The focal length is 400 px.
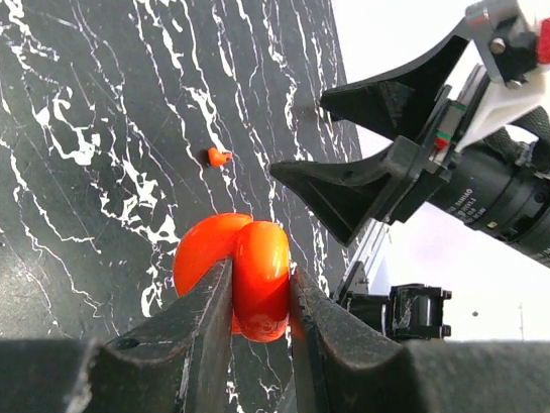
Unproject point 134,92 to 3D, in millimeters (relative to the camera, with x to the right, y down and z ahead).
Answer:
(-98, -79, 275)

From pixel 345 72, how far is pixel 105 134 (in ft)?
1.685

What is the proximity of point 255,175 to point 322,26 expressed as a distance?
31.3cm

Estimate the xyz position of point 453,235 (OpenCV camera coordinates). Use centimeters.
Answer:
(35.0, 5.8, 78.0)

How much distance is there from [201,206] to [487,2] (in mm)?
235

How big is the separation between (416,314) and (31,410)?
1.769 feet

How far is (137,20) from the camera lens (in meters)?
0.281

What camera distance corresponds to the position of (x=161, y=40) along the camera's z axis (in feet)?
0.986

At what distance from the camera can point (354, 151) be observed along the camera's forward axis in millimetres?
688

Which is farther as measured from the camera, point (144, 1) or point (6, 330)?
point (144, 1)

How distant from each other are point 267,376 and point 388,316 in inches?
8.88

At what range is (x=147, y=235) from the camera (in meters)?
0.275

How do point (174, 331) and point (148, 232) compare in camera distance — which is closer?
point (174, 331)

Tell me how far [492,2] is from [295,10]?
1.290 feet

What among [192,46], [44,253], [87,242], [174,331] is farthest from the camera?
[192,46]

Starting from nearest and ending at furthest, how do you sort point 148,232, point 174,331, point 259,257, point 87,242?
1. point 174,331
2. point 259,257
3. point 87,242
4. point 148,232

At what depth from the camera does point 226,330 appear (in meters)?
0.121

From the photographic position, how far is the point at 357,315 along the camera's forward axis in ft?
1.859

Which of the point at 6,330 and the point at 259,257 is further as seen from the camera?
the point at 6,330

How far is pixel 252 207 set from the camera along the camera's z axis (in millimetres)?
396

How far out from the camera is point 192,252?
15.0cm

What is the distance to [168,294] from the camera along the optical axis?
28.8cm

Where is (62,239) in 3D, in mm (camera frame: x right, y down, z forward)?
(-121, 19, 220)
